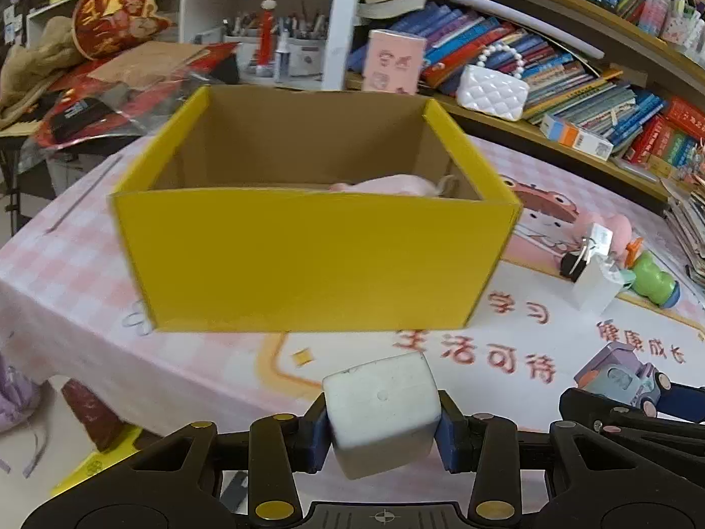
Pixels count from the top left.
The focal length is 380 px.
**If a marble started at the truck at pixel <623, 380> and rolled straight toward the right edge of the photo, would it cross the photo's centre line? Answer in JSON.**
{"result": "no"}

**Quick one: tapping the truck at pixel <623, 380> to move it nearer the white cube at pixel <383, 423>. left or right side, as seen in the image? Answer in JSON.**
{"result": "right"}

